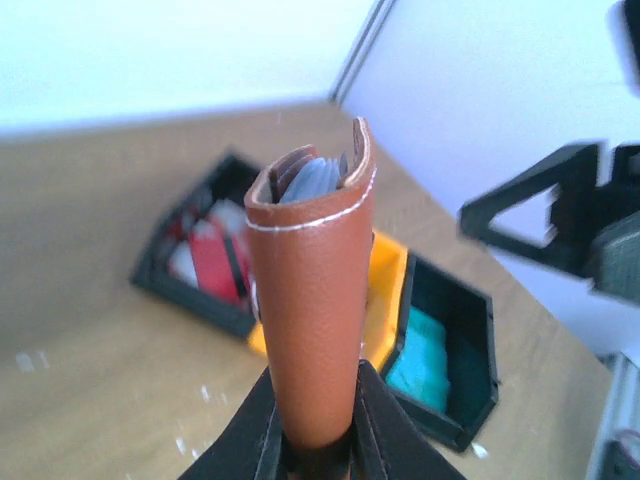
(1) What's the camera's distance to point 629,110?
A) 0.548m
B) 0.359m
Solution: A
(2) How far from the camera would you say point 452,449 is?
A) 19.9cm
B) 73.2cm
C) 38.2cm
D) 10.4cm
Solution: C
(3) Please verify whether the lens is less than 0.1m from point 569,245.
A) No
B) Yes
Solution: A
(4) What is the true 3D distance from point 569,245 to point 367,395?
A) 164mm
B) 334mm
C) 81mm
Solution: A
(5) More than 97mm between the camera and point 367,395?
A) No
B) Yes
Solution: A
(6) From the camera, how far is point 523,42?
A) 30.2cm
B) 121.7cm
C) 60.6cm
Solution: C
